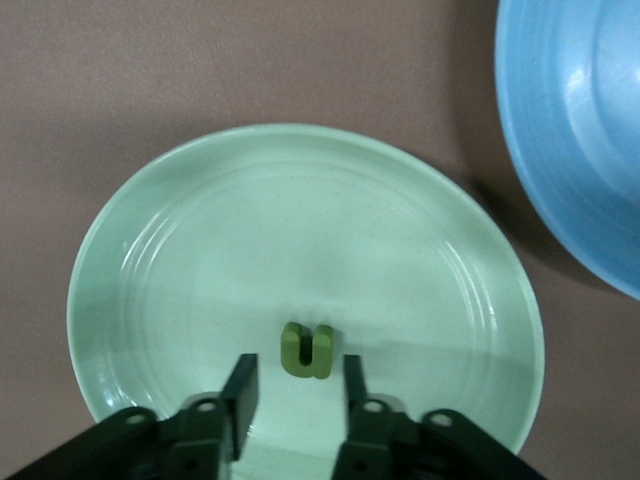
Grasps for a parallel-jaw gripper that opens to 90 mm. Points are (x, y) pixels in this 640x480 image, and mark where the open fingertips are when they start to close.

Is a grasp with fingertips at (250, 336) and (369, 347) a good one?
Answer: Yes

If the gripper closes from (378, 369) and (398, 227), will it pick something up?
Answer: No

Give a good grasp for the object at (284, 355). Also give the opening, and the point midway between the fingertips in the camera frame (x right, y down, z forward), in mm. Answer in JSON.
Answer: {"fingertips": [[260, 345], [358, 353]], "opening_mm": 46, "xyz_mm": [-7, 48, 179]}

